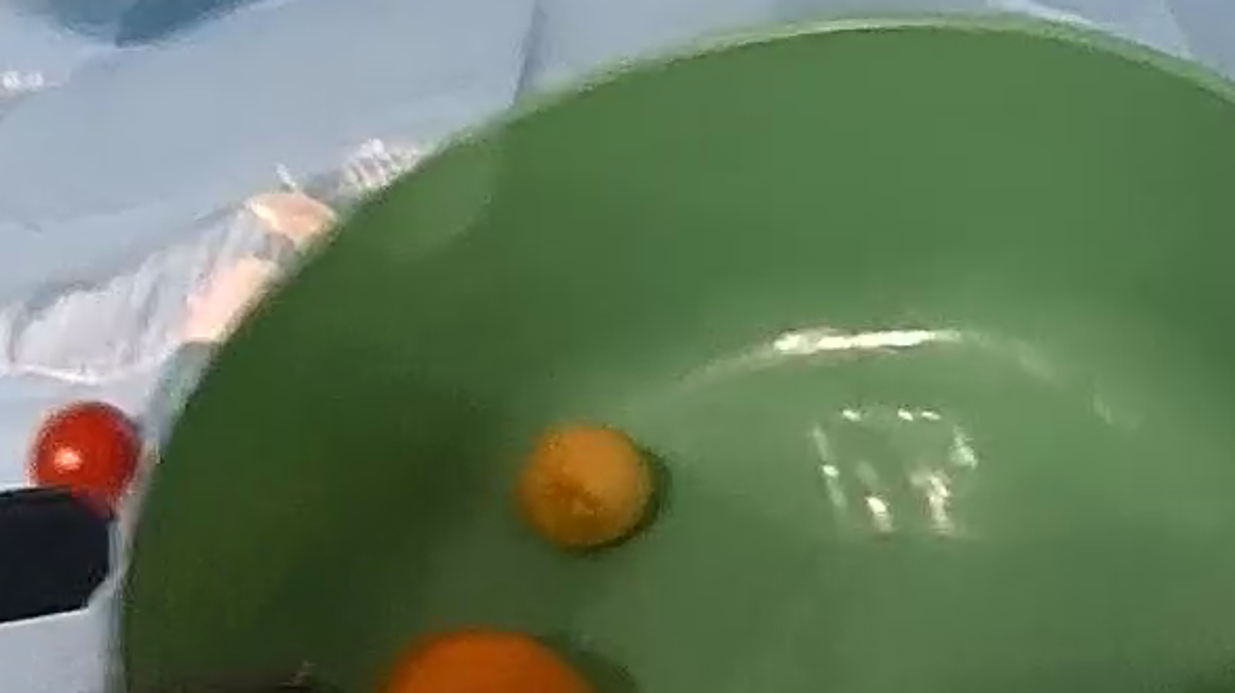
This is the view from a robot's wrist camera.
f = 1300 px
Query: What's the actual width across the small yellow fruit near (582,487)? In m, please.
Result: 0.027
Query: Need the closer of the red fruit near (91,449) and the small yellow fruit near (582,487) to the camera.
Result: small yellow fruit
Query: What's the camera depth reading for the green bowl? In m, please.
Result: 0.256
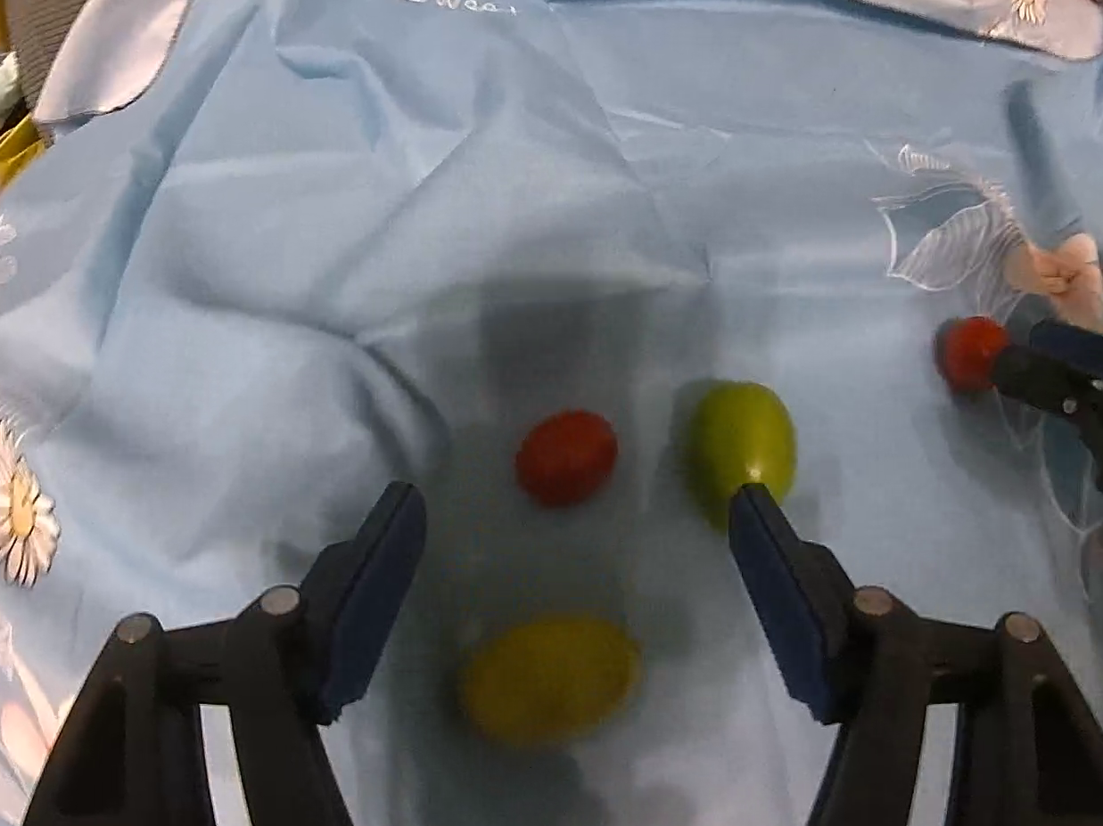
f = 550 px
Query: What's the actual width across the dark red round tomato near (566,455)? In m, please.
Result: 0.030
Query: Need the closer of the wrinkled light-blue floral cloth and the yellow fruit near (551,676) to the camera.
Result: yellow fruit
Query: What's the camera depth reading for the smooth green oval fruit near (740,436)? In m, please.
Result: 0.144
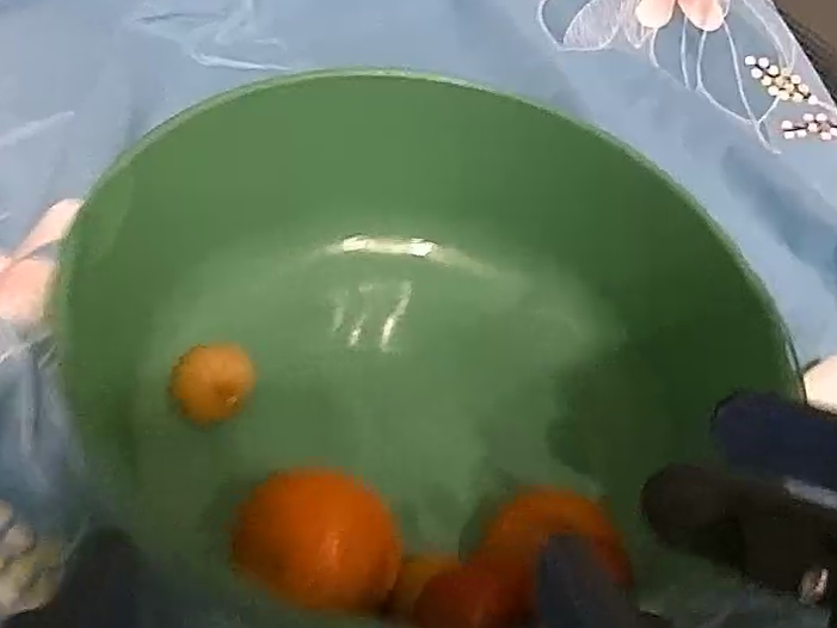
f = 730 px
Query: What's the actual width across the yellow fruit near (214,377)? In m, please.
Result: 0.028
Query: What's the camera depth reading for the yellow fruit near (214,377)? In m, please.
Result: 0.229
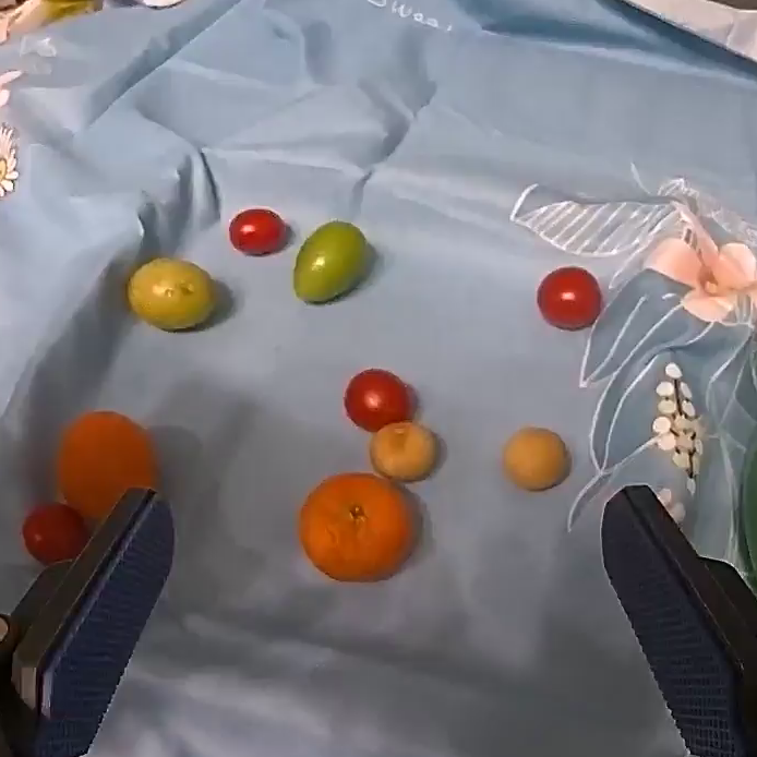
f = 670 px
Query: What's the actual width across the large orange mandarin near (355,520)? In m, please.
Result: 0.043
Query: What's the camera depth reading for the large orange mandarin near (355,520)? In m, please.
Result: 0.233
